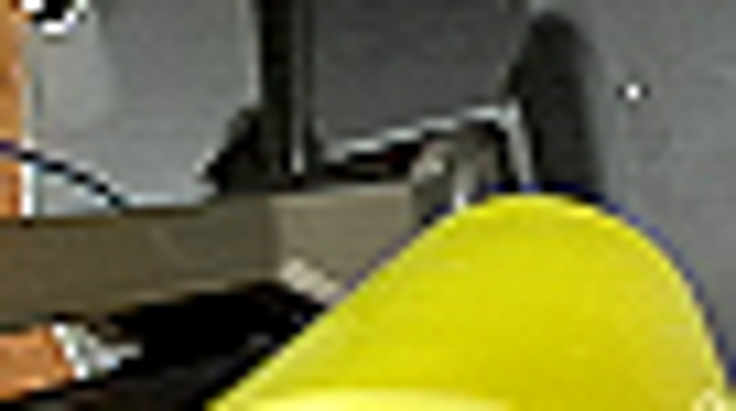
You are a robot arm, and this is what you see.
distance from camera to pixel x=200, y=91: 0.65 m
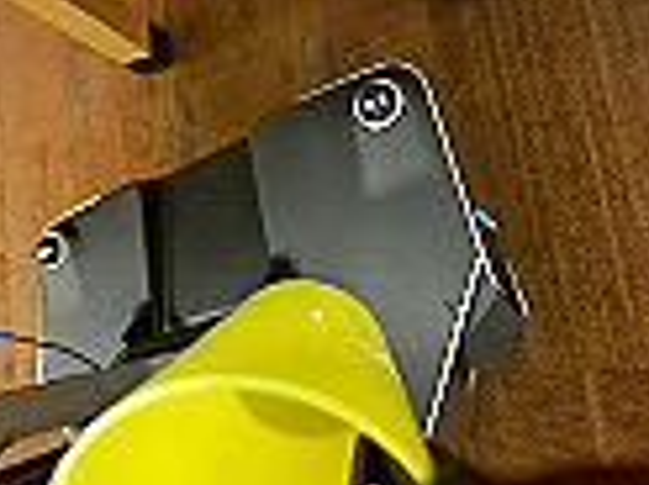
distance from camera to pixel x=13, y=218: 1.21 m
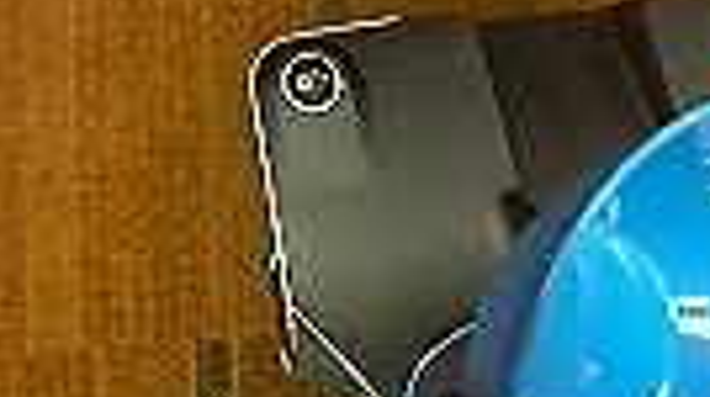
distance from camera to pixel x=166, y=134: 0.72 m
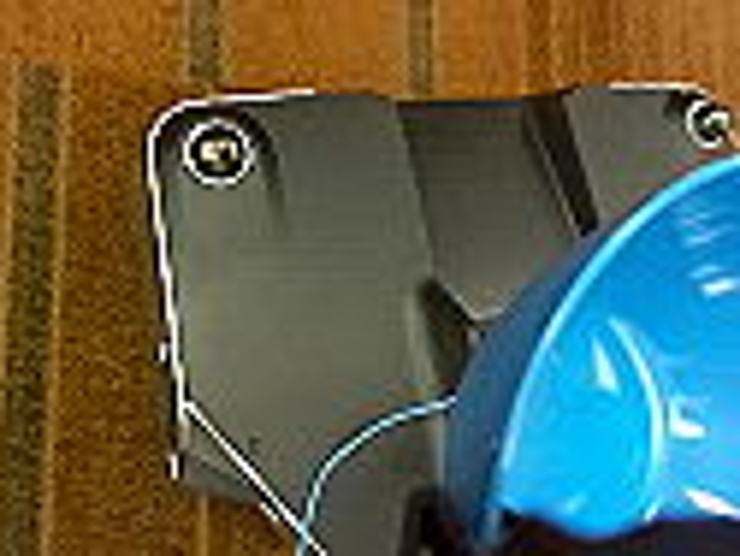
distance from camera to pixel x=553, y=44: 0.95 m
